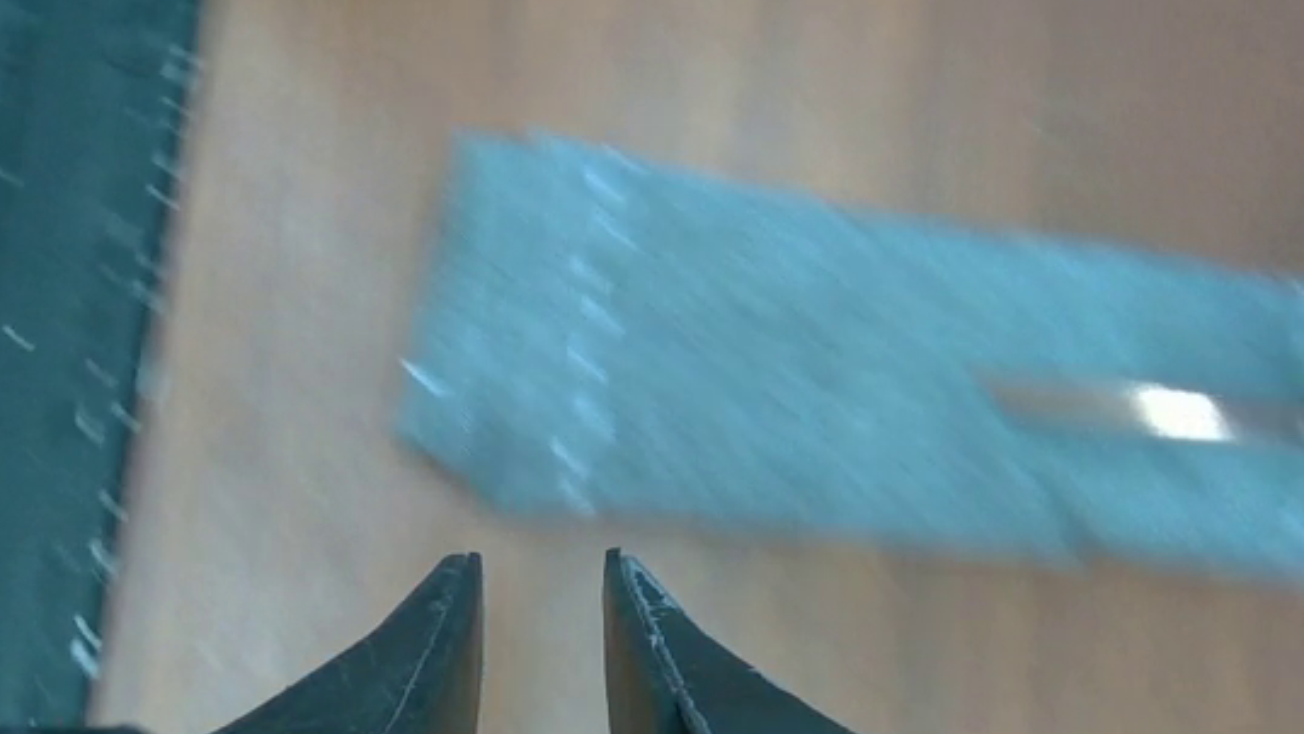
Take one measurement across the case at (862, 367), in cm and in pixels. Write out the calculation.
Actual size ~ 8.1 cm
Edge pixels: (847, 530), (877, 214)
Apparent size = sqrt((877 - 847)**2 + (530 - 214)**2) = 317 px
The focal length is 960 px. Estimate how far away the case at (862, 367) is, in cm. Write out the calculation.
Distance = focal length * actual size / apparent size = 960 * 8.1 / 317 = 24.5 cm
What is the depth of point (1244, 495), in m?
0.242
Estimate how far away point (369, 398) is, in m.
0.249
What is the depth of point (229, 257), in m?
0.248
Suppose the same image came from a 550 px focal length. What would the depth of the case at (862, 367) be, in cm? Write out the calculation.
Distance = focal length * actual size / apparent size = 550 * 8.1 / 317 = 14.1 cm
